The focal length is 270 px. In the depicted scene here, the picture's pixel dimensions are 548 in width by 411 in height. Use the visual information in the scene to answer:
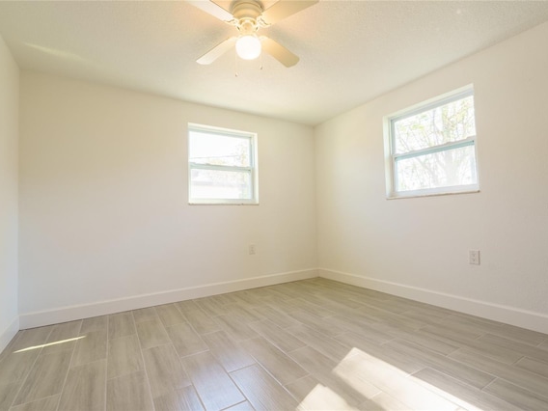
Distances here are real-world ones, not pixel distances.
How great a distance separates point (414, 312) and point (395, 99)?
2188 millimetres

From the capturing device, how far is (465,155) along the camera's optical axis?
243cm

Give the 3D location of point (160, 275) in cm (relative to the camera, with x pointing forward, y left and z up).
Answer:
(282, 120, -74)

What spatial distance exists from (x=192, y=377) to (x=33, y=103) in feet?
8.73

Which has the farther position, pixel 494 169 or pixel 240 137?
pixel 240 137

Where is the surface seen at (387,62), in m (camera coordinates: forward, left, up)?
(2.37, -1.01, 1.27)

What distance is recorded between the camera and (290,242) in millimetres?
3768

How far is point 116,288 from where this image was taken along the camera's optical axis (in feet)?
8.52

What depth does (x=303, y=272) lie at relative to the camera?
3.83 m

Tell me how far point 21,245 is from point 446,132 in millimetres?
3971

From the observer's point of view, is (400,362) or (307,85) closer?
(400,362)

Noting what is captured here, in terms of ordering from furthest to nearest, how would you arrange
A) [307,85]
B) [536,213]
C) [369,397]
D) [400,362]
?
[307,85] → [536,213] → [400,362] → [369,397]

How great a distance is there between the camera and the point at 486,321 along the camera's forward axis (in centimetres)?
213

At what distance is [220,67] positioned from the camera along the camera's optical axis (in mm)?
2376

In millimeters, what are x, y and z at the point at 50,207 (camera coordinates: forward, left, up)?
(2387, 1997, -20)

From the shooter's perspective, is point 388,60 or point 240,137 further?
point 240,137

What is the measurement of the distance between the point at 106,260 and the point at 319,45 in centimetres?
271

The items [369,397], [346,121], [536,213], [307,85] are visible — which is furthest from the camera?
[346,121]

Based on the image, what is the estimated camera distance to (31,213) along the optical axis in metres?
2.31

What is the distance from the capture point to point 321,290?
10.4ft

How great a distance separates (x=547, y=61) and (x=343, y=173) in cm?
205

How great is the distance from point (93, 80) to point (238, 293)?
266cm

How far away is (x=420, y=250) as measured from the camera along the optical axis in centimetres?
269
